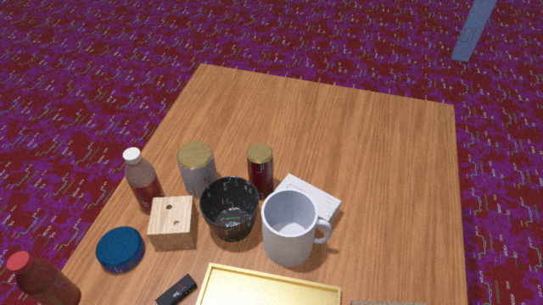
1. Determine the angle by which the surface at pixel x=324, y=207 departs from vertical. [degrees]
90°
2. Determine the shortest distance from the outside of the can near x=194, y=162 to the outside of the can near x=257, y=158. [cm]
7.1 cm
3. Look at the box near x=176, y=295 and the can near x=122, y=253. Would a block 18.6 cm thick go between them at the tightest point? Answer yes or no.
no
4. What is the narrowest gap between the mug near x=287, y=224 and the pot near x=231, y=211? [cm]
1.4 cm
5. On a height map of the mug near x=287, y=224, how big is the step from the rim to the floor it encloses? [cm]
11.2 cm
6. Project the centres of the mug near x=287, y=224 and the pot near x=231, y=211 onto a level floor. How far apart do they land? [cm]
11.9 cm
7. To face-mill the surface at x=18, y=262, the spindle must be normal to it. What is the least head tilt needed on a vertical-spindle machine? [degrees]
0°
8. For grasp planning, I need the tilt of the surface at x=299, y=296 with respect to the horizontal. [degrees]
0°
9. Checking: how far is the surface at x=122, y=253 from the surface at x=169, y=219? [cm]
10.4 cm
